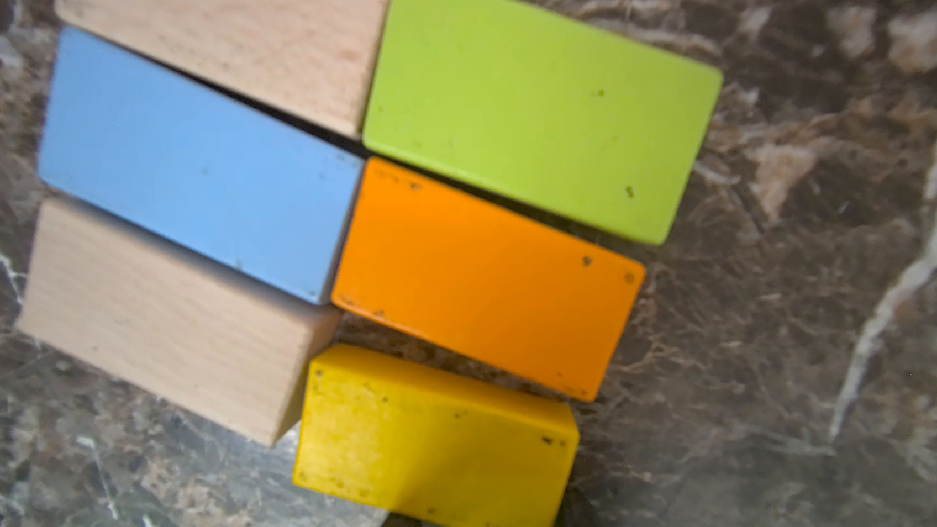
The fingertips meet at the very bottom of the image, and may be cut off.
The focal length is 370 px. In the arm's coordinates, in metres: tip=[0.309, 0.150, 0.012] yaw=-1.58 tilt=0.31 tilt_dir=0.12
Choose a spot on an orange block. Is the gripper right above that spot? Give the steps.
Orange block: pixel (489, 283)
Going straight down, the gripper lands at: (491, 513)
Gap right in the picture ~ -0.001 m
Gap up in the picture ~ 0.057 m
Picture right, in the arm's axes = (cos(yaw), sin(yaw)) = (cos(-1.58), sin(-1.58)) = (-0.009, -1.000)
Picture up, in the arm's axes = (-sin(yaw), cos(yaw)) = (1.000, -0.009)
Move = gap right * picture right + gap up * picture up = -0.001 * (-0.009, -1.000) + 0.057 * (1.000, -0.009) = (0.057, 0.000) m
Goal = tip + move = (0.309, 0.150) + (0.057, 0.000) = (0.366, 0.150) m
Distance to move = sqrt(0.057**2 + 0.000**2) = 0.057 m
Lined up (within 0.02 m)? 0.057 >= 0.02, so no
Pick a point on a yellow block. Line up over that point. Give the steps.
Yellow block: pixel (437, 448)
Going straight down, the gripper lands at: (491, 513)
Gap right in the picture ~ -0.011 m
Gap up in the picture ~ 0.023 m
Picture right, in the arm's axes = (cos(yaw), sin(yaw)) = (cos(-1.58), sin(-1.58)) = (-0.009, -1.000)
Picture up, in the arm's axes = (-sin(yaw), cos(yaw)) = (1.000, -0.009)
Move = gap right * picture right + gap up * picture up = -0.011 * (-0.009, -1.000) + 0.023 * (1.000, -0.009) = (0.023, 0.011) m
Goal = tip + move = (0.309, 0.150) + (0.023, 0.011) = (0.332, 0.161) m
Distance to move = sqrt(0.023**2 + 0.011**2) = 0.025 m
Lined up before the move (within 0.02 m)? 0.025 >= 0.02, so no
